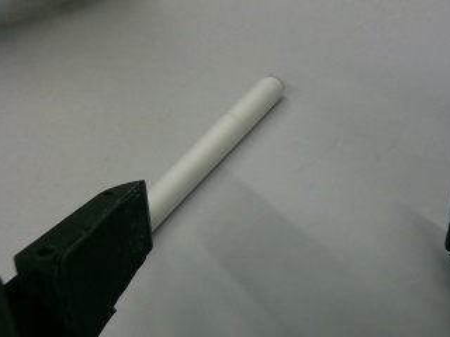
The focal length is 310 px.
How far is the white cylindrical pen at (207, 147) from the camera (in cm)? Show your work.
Physical size: about 1.3 cm
Edges: (200, 140), (221, 160)
Size in pixels = sqrt((221 - 200)^2 + (160 - 140)^2) = 29 px
Depth = focal length * physical size / size in pixels = 310 * 1.3 / 29 = 13.9 cm
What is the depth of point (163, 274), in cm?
11.5
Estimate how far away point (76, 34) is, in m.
0.199
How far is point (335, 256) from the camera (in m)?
0.109
